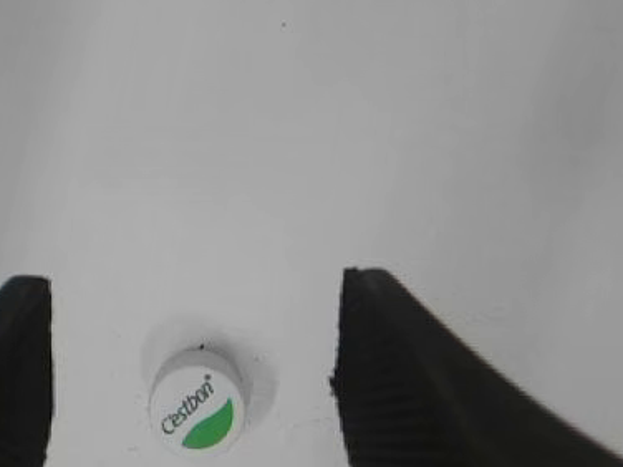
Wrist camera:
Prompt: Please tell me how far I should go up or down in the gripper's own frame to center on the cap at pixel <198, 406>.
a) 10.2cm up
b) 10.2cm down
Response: b

